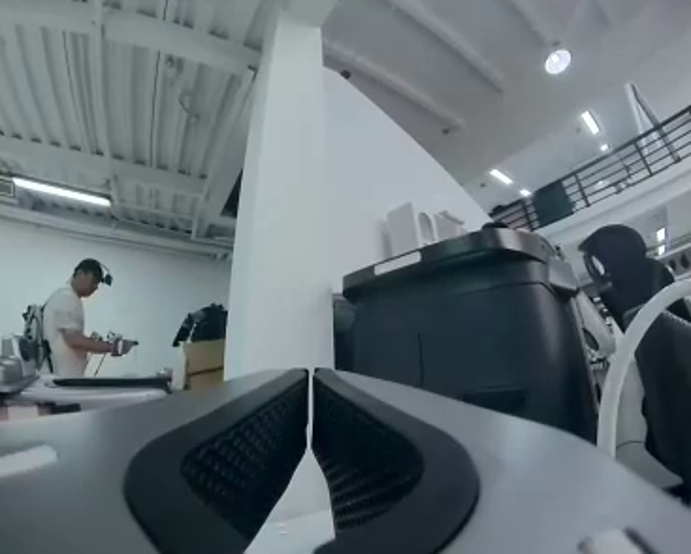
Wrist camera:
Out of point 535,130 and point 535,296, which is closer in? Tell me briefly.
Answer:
Point 535,296, I think.
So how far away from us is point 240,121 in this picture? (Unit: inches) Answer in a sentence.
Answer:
I'd estimate 68.3 in.
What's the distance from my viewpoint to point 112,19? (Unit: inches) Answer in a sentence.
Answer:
Point 112,19 sits about 35.3 in away.
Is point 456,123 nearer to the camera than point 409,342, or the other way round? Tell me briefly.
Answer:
Closer: point 409,342
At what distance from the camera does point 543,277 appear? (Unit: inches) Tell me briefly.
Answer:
Around 20.6 in.
